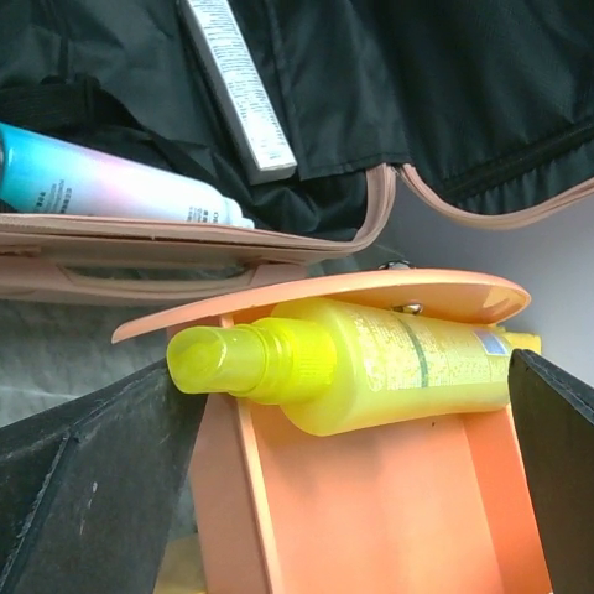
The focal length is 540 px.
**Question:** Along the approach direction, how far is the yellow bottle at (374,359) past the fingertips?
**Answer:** Roughly 0.6 centimeters.

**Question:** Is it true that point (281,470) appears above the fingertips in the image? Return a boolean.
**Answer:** False.

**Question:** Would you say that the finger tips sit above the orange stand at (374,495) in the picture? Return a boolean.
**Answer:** True.

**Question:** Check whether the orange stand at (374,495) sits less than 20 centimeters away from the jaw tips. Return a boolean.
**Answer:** true

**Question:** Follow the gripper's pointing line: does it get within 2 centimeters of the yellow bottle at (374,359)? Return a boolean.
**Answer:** true

